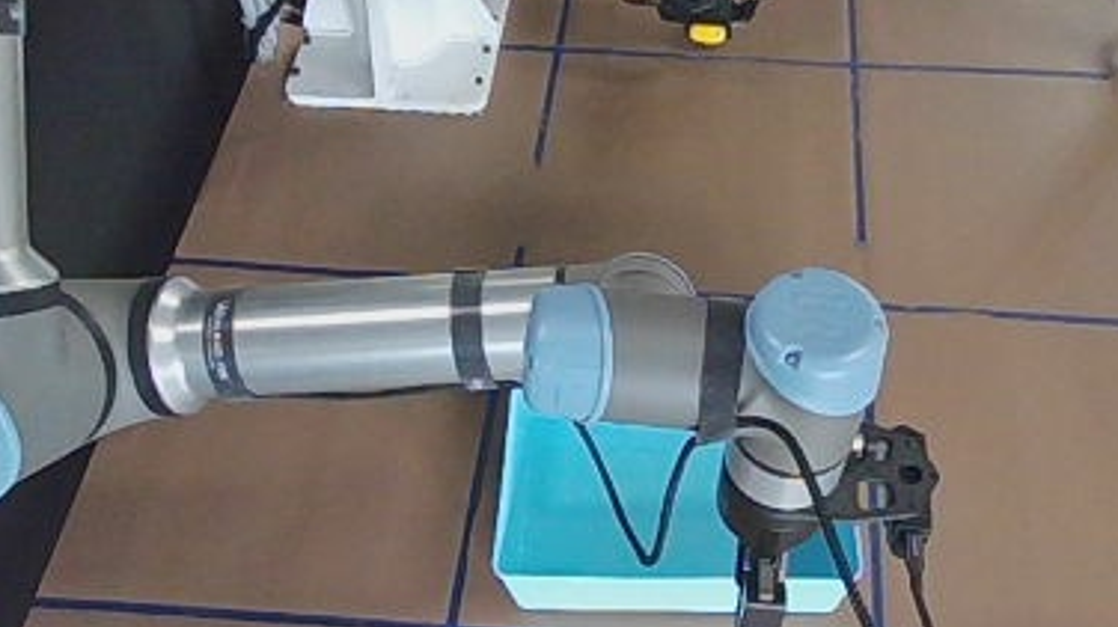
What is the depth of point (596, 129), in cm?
139.8
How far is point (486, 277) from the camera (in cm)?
72.7
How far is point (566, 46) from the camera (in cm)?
148.8
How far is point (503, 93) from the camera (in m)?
1.437
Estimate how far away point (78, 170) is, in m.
1.236
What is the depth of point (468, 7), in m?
1.436
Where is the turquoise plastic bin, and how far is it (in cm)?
(593, 518), 107.3 cm
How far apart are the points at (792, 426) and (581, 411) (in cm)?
11.5
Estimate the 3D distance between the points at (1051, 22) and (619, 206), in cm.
68.0
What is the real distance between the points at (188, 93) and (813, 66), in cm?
85.1
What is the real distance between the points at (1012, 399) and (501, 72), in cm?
76.7
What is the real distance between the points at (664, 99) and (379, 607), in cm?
73.8
